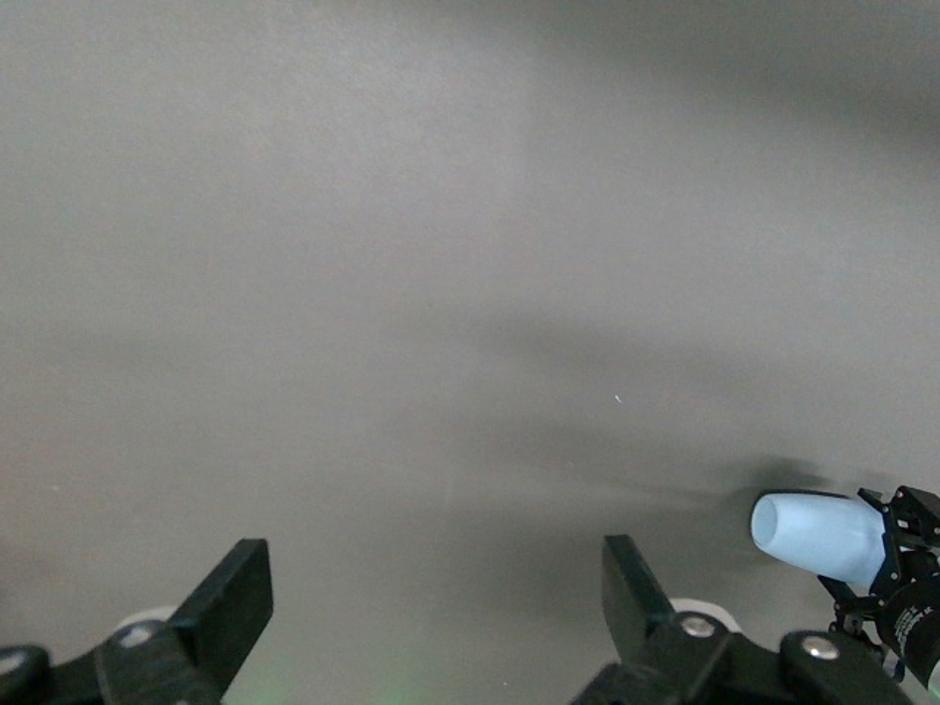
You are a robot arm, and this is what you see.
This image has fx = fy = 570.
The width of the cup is 7.1 cm.
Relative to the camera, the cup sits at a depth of 50.3 cm.
